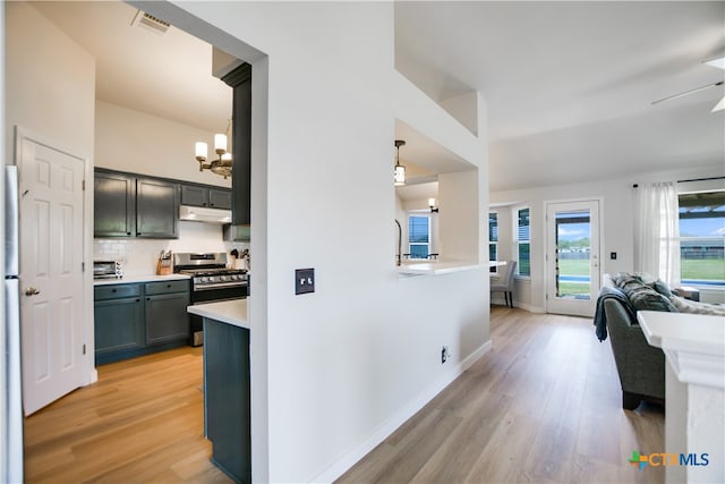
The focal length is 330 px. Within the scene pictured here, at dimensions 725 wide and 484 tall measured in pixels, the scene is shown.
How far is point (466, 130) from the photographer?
11.2 ft

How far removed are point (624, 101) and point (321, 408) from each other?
4.89m

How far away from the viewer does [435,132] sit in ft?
9.32

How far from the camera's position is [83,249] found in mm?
3090

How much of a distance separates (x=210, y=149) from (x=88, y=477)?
4359 mm

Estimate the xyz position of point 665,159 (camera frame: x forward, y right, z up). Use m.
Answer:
(4.98, 4.62, 1.26)

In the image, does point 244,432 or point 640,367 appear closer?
point 244,432

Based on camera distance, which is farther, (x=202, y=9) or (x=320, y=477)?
(x=320, y=477)

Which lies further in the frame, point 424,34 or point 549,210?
point 549,210

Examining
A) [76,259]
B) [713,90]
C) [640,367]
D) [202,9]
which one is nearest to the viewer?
[202,9]

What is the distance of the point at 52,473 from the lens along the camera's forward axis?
1864 millimetres

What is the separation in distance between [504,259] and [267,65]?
666cm

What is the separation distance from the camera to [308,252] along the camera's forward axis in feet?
5.47

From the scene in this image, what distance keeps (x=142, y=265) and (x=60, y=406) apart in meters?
2.02

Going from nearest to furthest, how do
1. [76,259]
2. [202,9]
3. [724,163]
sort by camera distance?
1. [202,9]
2. [76,259]
3. [724,163]

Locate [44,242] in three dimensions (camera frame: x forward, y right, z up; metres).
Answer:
(2.68, -2.61, 0.00)

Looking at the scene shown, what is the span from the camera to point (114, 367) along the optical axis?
11.6 feet

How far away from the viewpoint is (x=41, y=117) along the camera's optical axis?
8.62ft

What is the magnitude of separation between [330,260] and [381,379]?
3.15 ft

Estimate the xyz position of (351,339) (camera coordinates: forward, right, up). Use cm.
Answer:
(194, -6, -58)

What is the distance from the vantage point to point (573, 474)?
1829 millimetres

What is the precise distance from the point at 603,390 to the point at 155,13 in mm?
4004

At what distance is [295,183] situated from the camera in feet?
5.27
